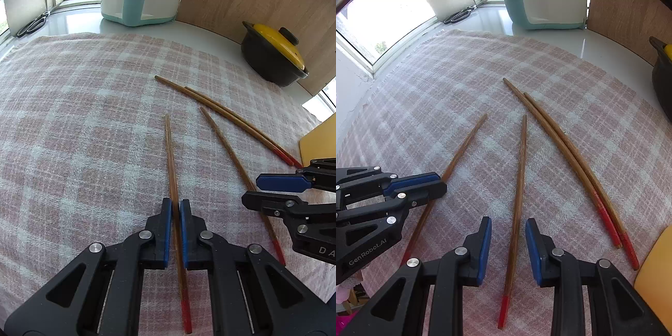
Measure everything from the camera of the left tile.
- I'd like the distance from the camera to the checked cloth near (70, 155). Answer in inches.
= 5
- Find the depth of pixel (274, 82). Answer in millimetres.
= 242
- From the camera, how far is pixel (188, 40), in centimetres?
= 22
